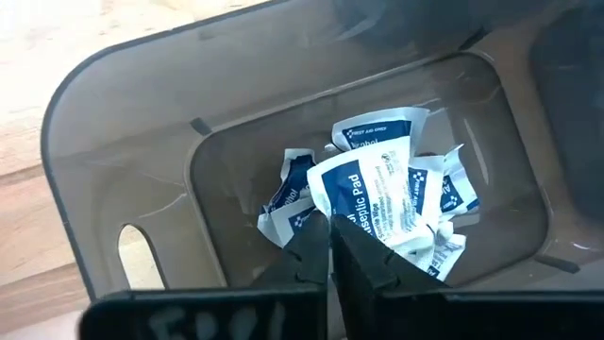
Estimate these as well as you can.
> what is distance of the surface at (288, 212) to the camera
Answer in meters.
0.141 meters.
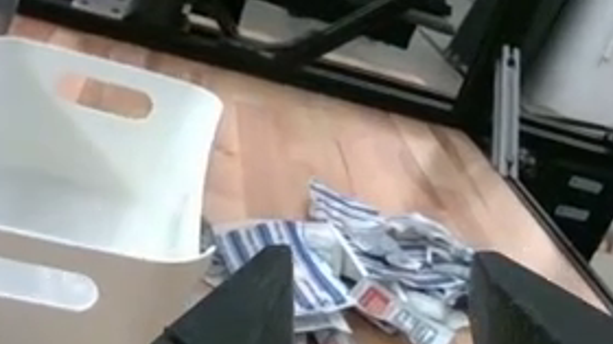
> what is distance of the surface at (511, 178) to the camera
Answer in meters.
0.724 meters.
